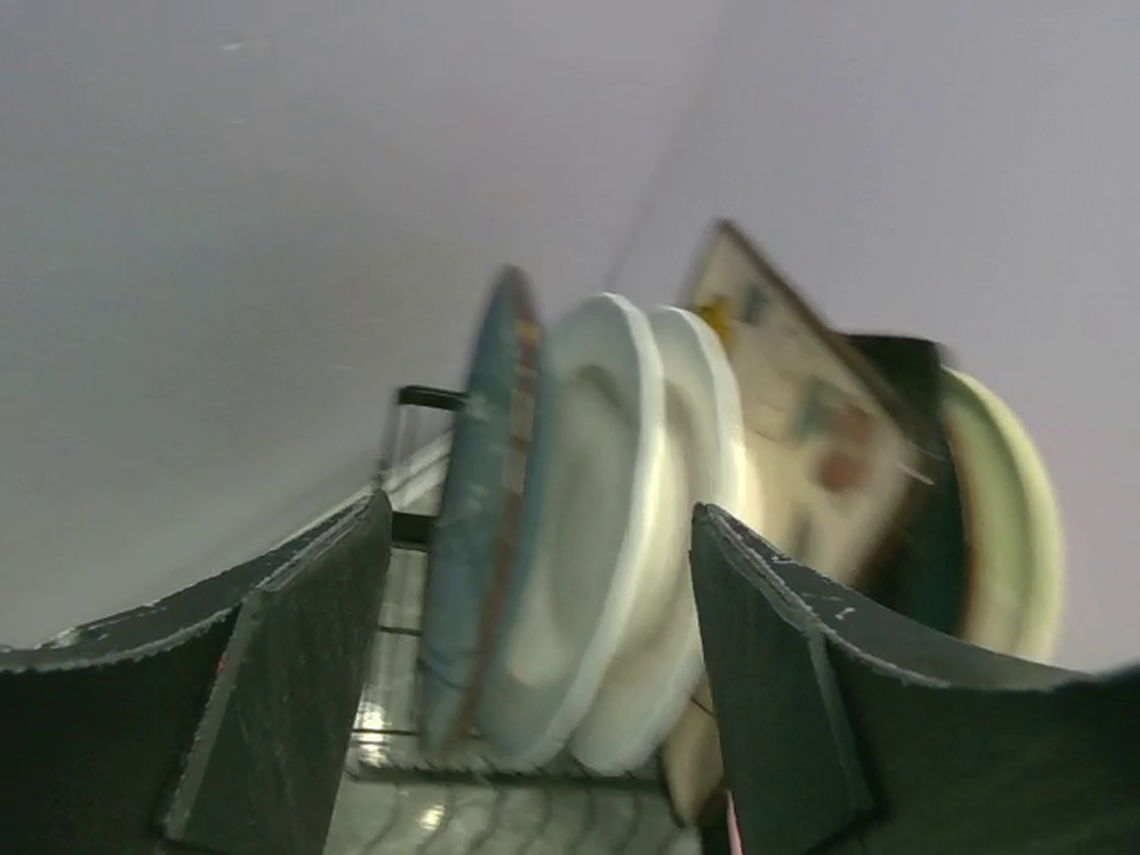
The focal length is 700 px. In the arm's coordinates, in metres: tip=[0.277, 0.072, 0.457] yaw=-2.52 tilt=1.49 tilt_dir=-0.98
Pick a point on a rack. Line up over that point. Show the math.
Rack: at (405, 802)
Going straight down, the gripper lands at: (375, 786)
Offset right in the picture ≈ 0.023 m
Offset up in the picture ≈ -0.009 m
Picture right, in the arm's axes = (cos(yaw), sin(yaw)) = (cos(-2.52), sin(-2.52)) = (-0.813, -0.582)
Picture up, in the arm's axes = (-sin(yaw), cos(yaw)) = (0.582, -0.813)
Move = offset right × picture right + offset up × picture up = 0.023 × (-0.813, -0.582) + (-0.009) × (0.582, -0.813) = (-0.024, -0.006) m
New position = tip + move = (0.277, 0.072) + (-0.024, -0.006) = (0.253, 0.066) m
Length of the move = √((-0.024)² + (-0.006)²) = 0.025 m
Lined up to begin with (within 0.02 m)? 0.025 ≥ 0.02, so no
